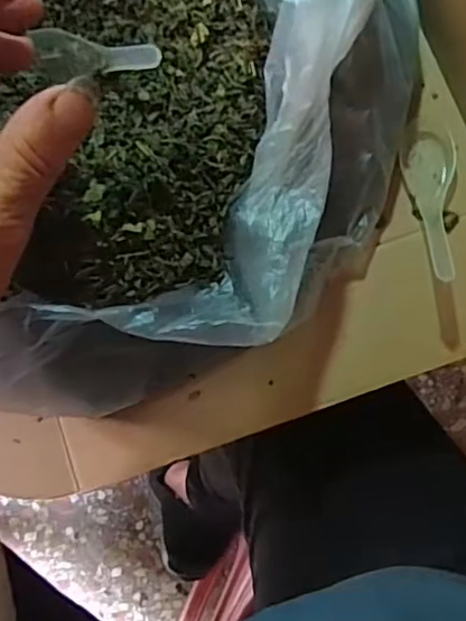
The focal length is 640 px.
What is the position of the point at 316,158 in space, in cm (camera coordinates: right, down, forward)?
(4.1, -7.3, 31.2)

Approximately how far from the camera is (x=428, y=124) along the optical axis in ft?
1.28

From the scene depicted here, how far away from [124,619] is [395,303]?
683 mm

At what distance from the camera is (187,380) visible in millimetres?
360

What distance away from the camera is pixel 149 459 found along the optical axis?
0.36 metres

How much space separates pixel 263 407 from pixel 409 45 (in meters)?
0.23

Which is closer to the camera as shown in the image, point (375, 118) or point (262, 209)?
point (262, 209)

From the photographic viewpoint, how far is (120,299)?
0.30 meters

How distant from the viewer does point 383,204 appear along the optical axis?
1.212ft

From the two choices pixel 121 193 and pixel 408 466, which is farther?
pixel 408 466

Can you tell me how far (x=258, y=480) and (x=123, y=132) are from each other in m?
0.24

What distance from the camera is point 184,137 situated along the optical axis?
32.0 cm

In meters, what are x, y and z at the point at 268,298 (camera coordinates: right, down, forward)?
(0.017, -0.005, 0.299)

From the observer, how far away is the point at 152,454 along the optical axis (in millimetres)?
365

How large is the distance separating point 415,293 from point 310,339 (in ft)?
0.22

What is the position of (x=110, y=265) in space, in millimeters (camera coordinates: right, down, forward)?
(-57, -21, 302)

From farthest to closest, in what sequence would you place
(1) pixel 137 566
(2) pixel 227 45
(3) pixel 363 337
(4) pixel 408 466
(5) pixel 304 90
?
(1) pixel 137 566 > (4) pixel 408 466 > (3) pixel 363 337 > (2) pixel 227 45 > (5) pixel 304 90

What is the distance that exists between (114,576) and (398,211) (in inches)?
27.29

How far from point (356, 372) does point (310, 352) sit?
0.097 feet

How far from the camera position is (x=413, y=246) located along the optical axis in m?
0.37

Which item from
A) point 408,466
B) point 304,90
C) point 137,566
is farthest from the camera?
point 137,566

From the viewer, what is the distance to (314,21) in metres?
0.29

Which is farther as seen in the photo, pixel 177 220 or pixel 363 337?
pixel 363 337
